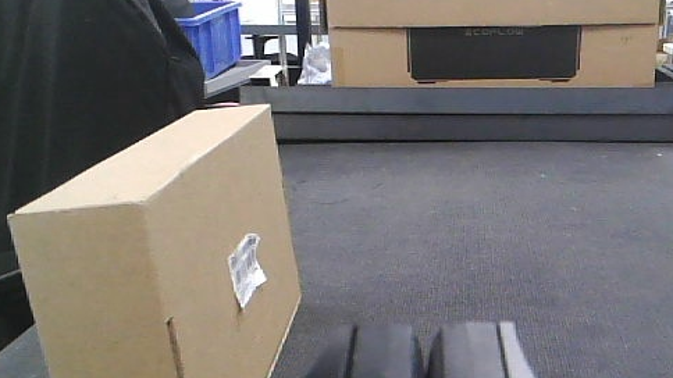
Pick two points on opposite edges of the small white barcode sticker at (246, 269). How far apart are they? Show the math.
Actual size ≈ 3.4 cm
Endpoints: (242, 239), (251, 298)
Size in pixels = sqrt((251 - 242)^2 + (298 - 239)^2) = 60 px
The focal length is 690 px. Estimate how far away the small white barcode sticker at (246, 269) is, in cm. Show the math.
Depth = focal length * actual size / size in pixels = 690 * 3.4 / 60 = 39.1 cm
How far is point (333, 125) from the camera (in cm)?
98.5
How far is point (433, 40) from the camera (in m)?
0.965
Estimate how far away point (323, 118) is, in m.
0.982
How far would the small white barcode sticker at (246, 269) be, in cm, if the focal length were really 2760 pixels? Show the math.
Depth = focal length * actual size / size in pixels = 2760 * 3.4 / 60 = 156.4 cm
